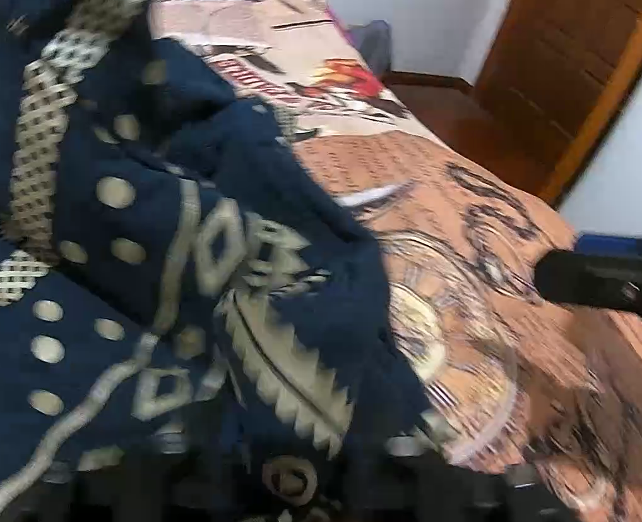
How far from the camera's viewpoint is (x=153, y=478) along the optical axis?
61 millimetres

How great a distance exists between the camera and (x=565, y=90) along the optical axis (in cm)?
143.1

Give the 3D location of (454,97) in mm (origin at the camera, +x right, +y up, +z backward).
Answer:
(753, 909, -1930)

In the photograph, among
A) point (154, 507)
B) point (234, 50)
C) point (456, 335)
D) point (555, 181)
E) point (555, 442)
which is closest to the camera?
point (154, 507)

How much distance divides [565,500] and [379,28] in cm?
145.8

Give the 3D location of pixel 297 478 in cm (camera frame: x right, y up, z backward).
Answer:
(-0.5, -5.5, -8.7)

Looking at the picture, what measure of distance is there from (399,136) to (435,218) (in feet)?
0.265

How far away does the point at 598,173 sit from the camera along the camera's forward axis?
0.961 metres

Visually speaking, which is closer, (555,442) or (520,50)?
(555,442)

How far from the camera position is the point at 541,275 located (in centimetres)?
12.3

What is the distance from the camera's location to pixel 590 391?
0.477 ft

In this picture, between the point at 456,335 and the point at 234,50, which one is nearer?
the point at 456,335

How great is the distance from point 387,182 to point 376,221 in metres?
0.033

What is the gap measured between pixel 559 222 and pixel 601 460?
232 mm

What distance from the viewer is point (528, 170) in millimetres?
1618

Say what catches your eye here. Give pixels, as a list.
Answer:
- large navy garment [91,247]
- wooden door [589,13]

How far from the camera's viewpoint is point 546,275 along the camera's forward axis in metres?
0.121

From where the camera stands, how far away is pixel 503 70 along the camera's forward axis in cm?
171.3
